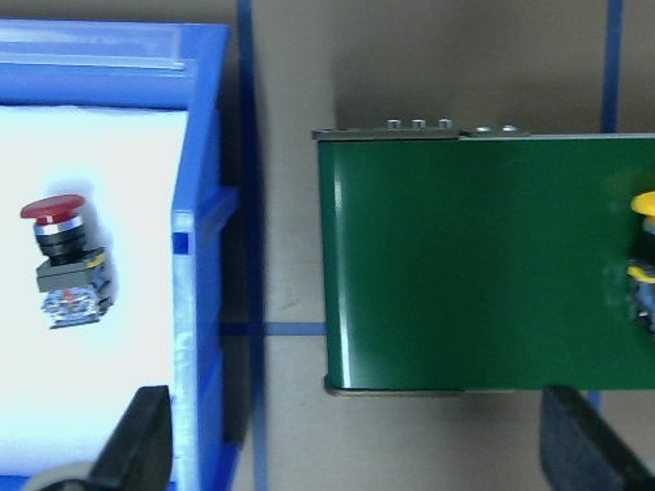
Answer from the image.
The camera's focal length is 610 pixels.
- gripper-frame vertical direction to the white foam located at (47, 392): Down.
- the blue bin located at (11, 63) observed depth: 0.346 m.
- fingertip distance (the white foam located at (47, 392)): 0.329 m.
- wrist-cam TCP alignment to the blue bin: 0.187 m to the left, 0.102 m up.
